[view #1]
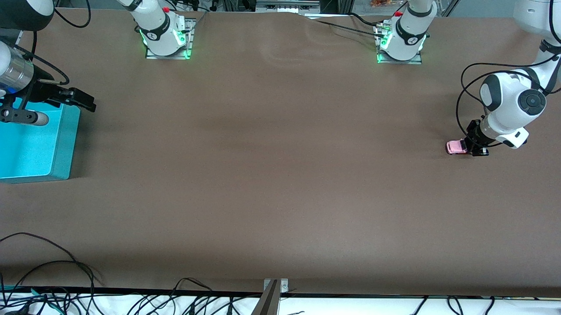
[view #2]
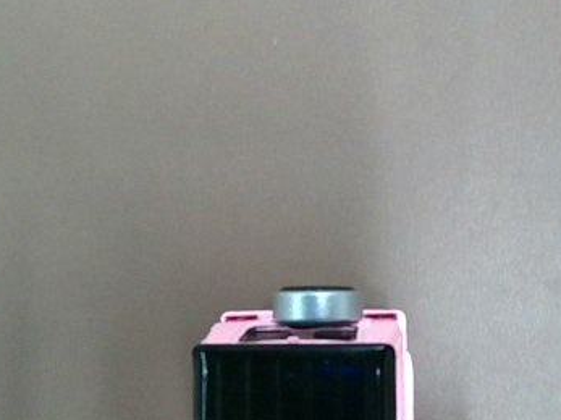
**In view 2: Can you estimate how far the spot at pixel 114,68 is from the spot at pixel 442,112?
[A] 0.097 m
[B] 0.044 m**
[A]

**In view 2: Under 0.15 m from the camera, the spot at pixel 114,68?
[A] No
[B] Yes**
[A]

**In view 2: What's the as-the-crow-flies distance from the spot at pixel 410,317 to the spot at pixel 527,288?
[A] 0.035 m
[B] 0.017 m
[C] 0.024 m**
[A]

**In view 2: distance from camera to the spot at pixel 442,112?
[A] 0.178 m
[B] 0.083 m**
[A]

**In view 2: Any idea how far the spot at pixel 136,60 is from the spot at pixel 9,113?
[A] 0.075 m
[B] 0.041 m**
[B]

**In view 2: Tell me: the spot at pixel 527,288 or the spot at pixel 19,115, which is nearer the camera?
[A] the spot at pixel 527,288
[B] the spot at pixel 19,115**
[A]

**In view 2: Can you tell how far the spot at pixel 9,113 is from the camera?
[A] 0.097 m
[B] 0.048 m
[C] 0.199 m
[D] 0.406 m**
[C]

